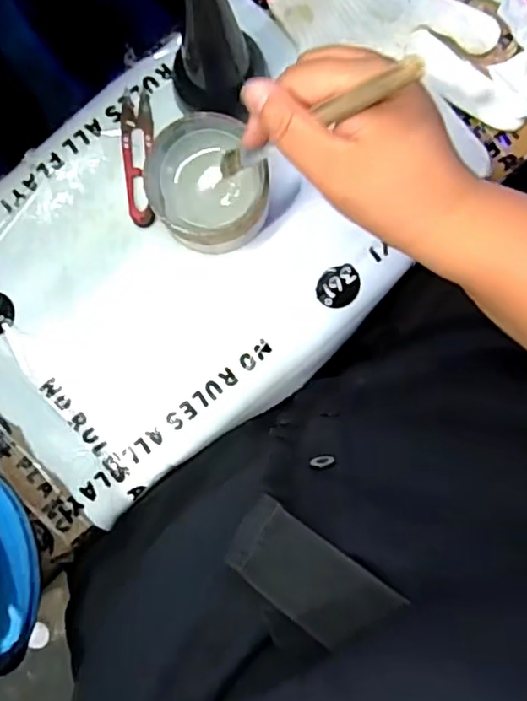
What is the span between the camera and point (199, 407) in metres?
0.443

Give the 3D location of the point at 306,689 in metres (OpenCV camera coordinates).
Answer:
(0.013, 0.106, 0.197)

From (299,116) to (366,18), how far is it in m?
0.220

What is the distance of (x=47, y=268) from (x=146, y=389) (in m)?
0.117

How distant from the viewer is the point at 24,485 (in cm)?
45.0

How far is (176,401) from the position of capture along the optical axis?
44.3 centimetres

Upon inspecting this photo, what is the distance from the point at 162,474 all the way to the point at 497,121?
1.156ft

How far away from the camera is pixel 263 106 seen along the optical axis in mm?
291

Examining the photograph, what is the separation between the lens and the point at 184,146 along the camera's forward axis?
1.342ft

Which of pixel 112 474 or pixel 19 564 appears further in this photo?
pixel 112 474

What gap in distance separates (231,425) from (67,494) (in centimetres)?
13.0

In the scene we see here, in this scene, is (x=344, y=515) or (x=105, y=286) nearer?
(x=344, y=515)

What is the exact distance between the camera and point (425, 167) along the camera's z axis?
0.285 meters

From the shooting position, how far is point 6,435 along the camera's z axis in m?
0.451

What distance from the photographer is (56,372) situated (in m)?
0.448

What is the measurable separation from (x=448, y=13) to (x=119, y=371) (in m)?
0.358

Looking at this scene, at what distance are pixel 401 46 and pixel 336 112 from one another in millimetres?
212

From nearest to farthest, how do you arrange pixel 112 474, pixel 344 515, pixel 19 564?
pixel 344 515
pixel 19 564
pixel 112 474

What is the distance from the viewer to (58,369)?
0.448 meters

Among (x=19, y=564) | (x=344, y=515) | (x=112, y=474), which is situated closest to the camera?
(x=344, y=515)

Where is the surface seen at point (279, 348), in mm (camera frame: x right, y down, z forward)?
(11, -2, 445)

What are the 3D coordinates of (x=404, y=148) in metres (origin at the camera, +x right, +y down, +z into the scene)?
(0.065, -0.094, 0.284)
